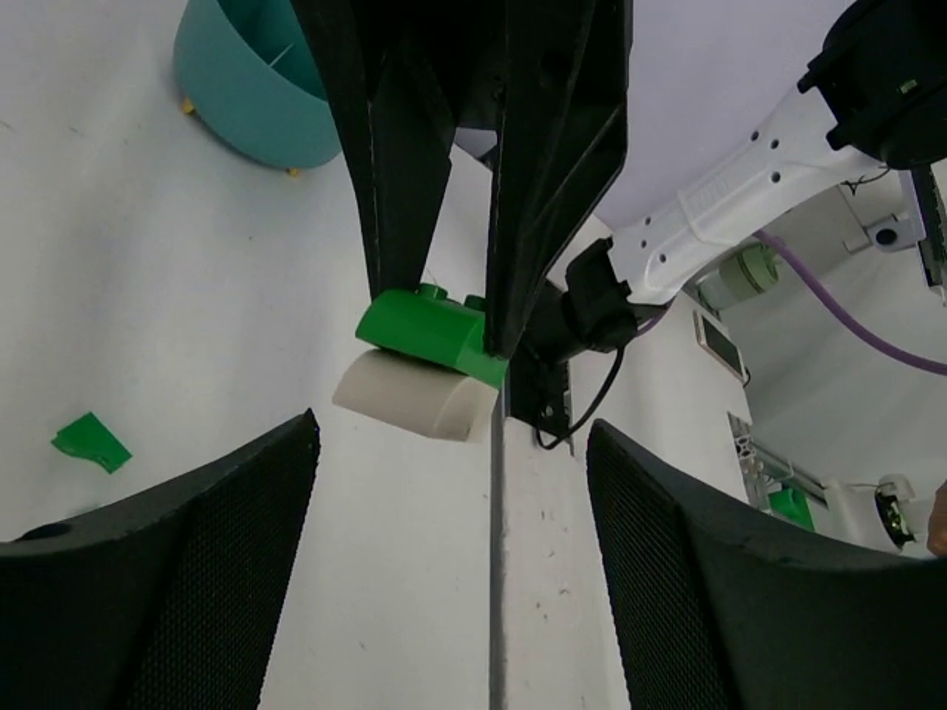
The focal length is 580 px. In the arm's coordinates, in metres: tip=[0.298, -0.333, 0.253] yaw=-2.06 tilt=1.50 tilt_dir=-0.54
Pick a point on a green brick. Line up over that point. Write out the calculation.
Green brick: pixel (431, 333)
Going straight down, the gripper lands at: (446, 428)
Error right in the picture ~ -0.010 m
Error up in the picture ~ 0.023 m
Picture right, in the arm's axes = (cos(yaw), sin(yaw)) = (cos(-2.06), sin(-2.06)) = (-0.470, -0.883)
Picture up, in the arm's axes = (-sin(yaw), cos(yaw)) = (0.883, -0.470)
Move = error right * picture right + error up * picture up = -0.010 * (-0.470, -0.883) + 0.023 * (0.883, -0.470) = (0.025, -0.002) m
Target = tip + move = (0.298, -0.333) + (0.025, -0.002) = (0.323, -0.335) m
Length of the move = sqrt(0.025**2 + (-0.002)**2) = 0.025 m
Already lined up (within 0.02 m)? 0.025 >= 0.02, so no
